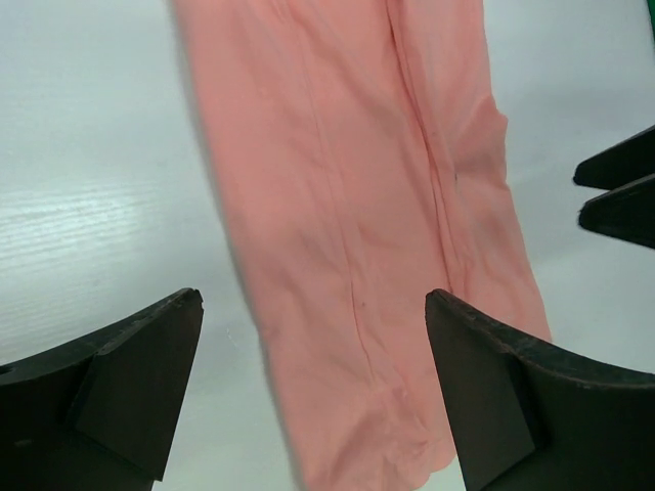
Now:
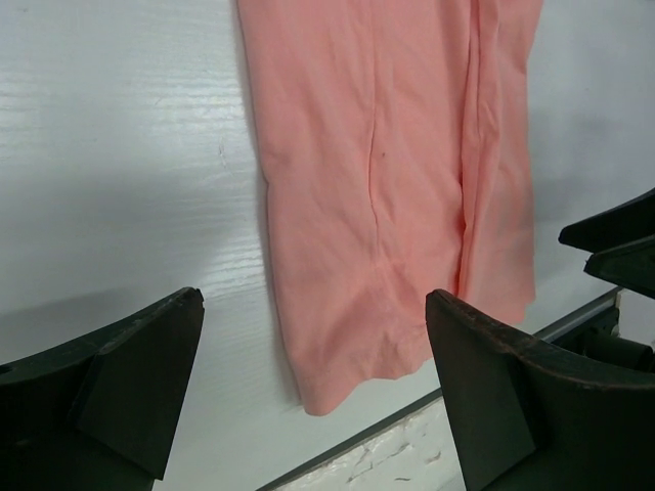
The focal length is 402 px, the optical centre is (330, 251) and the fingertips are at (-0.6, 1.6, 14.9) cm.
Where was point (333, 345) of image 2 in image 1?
[338, 470]
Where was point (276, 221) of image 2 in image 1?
[278, 376]
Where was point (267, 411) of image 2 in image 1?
out of view
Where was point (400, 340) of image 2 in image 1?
[398, 461]
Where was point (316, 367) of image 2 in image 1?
[324, 488]
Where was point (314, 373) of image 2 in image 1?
out of view
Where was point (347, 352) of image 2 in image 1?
[351, 475]
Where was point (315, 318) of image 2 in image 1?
[322, 448]
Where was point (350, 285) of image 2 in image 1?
[351, 414]
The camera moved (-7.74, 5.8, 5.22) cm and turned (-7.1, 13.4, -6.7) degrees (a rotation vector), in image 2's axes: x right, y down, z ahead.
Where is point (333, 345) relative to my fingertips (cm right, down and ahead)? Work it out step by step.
Same point in image 1: (338, 470)
Lens distortion: small
Corrected for the turn = (338, 470) rotated by (7.1, -13.4, 6.7) degrees = (223, 408)
Parallax in x = 223 − 333 = -110 px
Pixels from centre = 223 − 330 = -107 px
Depth = (focal length × move right − pixels from centre × move ahead) ÷ parallax = (402 × (-7.74) − (-107) × 5.22) ÷ (-110) = (-3111.48 − (-558.54)) ÷ (-110) = -2552.94 ÷ (-110) = 23.2 cm
Right of the camera = (x − centre x) × depth ÷ focal length = (333 − 330) × 23.2 ÷ 402 = 0.2 cm
Down from the camera = (y − centre y) × depth ÷ focal length = (345 − 251) × 23.2 ÷ 402 = 5.4 cm
From the fingertips = (right, down, depth) − fingertips = (0.2, 5.4, 23.2) − (-0.6, 1.6, 14.9) = (0.8, 3.8, 8.3) cm
If I closed now, would that point be between the fingertips? no
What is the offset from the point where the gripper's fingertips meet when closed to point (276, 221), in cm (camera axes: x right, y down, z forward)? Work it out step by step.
Same point in image 1: (278, 376)
Lens distortion: small
Corrected for the turn = (278, 376) rotated by (7.1, -13.4, 6.7) degrees = (169, 316)
Parallax in x = 169 − 276 = -107 px
Pixels from centre = 169 − 330 = -161 px
Depth = (focal length × move right − pixels from centre × move ahead) ÷ parallax = (402 × (-7.74) − (-161) × 5.22) ÷ (-107) = (-3111.48 − (-840.42)) ÷ (-107) = -2271.06 ÷ (-107) = 21.2 cm
Right of the camera = (x − centre x) × depth ÷ focal length = (276 − 330) × 21.2 ÷ 402 = -2.8 cm
Down from the camera = (y − centre y) × depth ÷ focal length = (221 − 251) × 21.2 ÷ 402 = -1.6 cm
From the fingertips = (right, down, depth) − fingertips = (-2.8, -1.6, 21.2) − (-0.6, 1.6, 14.9) = (-2.2, -3.2, 6.3) cm
If I closed now, would that point be between the fingertips? no
